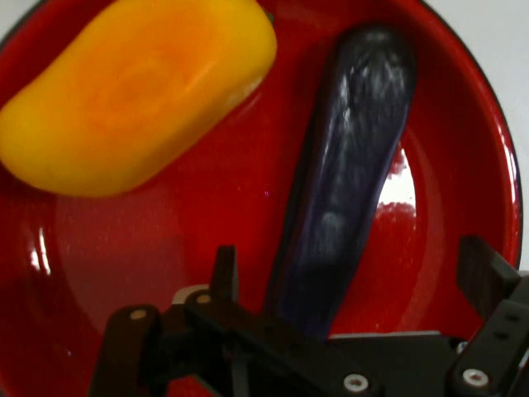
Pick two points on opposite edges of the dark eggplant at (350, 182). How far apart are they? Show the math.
Physical span: about 3.9 cm
Edges: (298, 167), (380, 191)
Apparent span = sqrt((380 - 298)^2 + (191 - 167)^2) = 85 px
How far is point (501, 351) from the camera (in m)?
0.10
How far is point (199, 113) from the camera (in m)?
0.19
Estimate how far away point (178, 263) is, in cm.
23.7
